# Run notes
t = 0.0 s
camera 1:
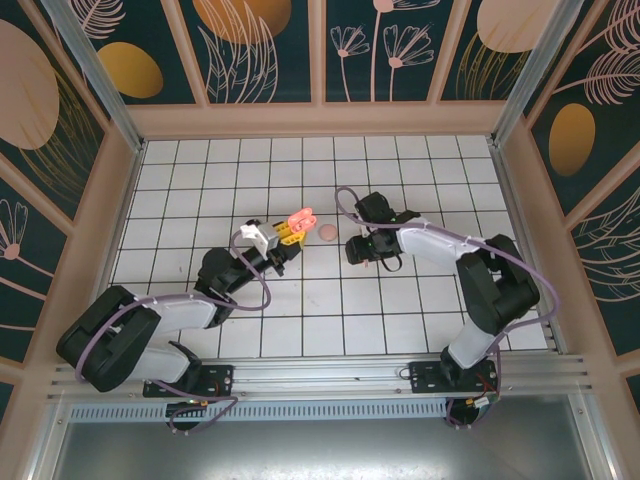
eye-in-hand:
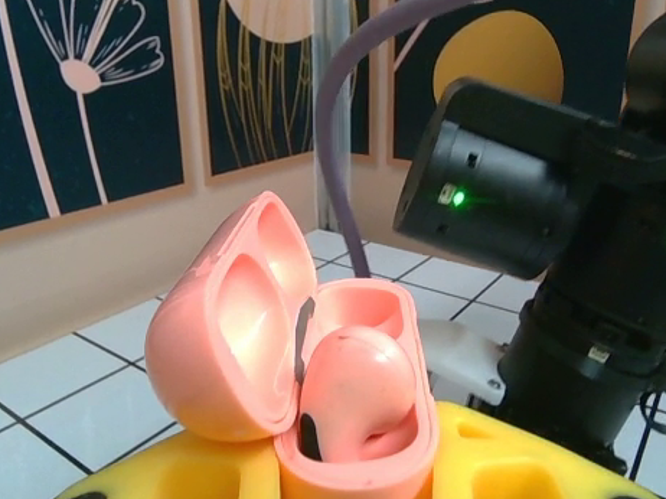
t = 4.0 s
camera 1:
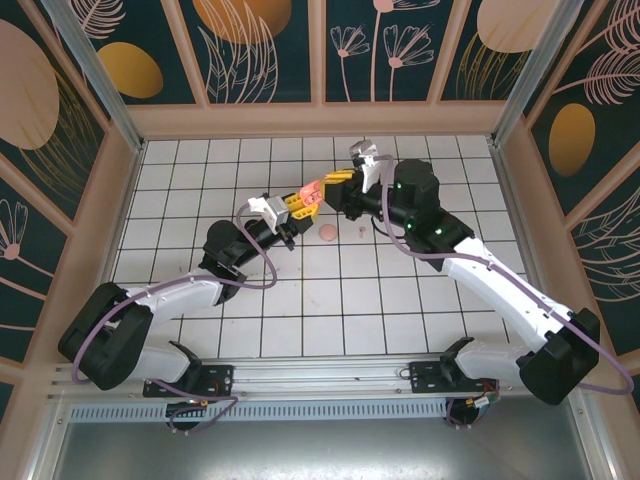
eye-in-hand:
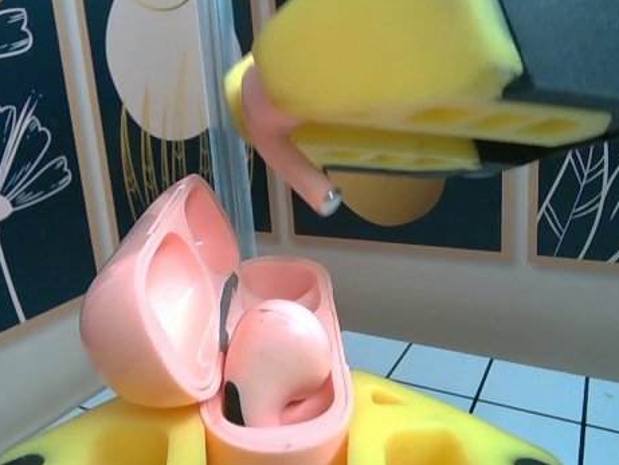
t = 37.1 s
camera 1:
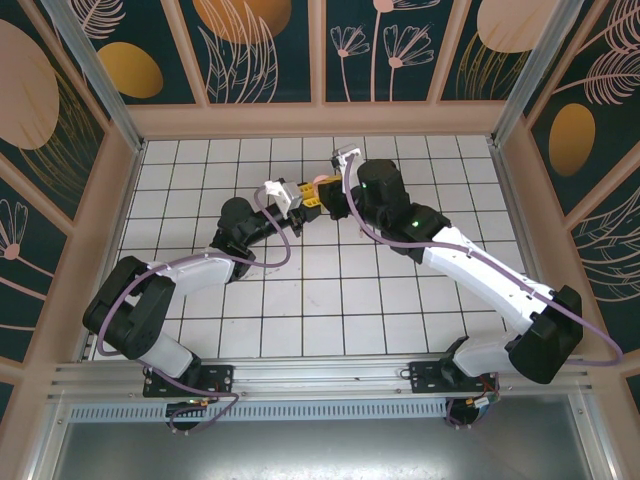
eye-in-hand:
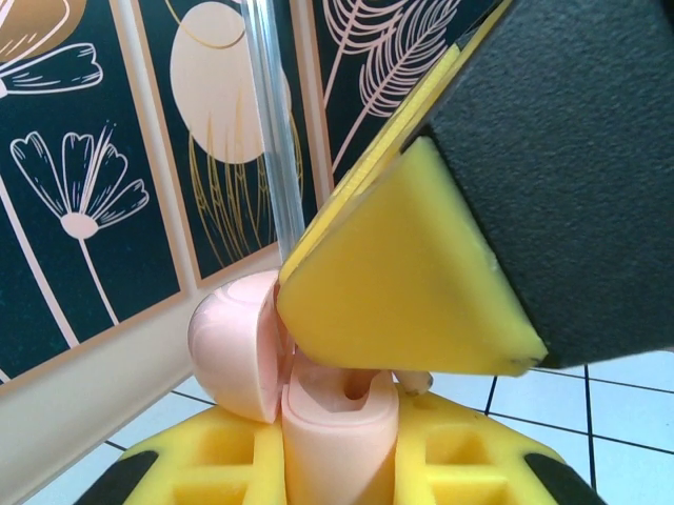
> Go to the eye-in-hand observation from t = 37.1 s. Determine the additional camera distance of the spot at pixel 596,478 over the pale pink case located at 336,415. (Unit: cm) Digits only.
30.5
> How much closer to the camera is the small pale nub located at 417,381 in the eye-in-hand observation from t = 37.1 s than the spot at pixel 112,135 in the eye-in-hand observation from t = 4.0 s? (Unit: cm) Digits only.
58.0
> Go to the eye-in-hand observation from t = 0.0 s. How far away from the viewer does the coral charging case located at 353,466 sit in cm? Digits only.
6.8
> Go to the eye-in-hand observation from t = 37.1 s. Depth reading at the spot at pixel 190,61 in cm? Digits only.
61.5
